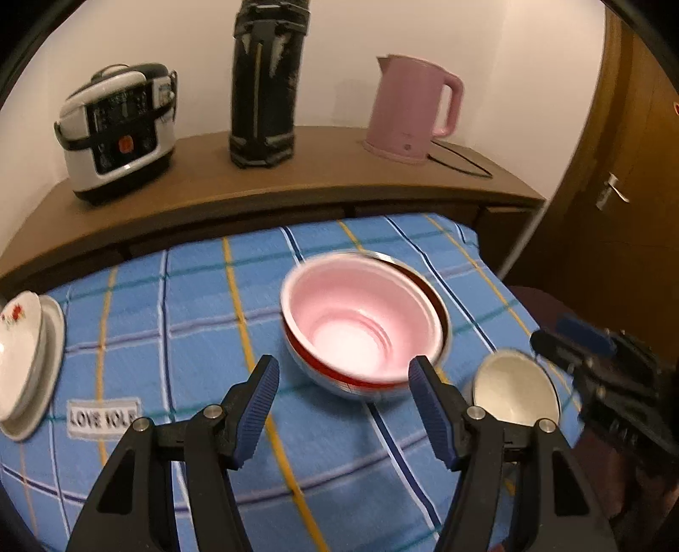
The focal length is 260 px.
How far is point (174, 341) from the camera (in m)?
0.203
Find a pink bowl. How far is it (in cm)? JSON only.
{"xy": [359, 319], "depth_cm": 23.4}
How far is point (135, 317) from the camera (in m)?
0.207
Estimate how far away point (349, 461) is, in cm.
16.6
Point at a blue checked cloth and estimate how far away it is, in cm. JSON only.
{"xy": [373, 483], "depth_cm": 15.5}
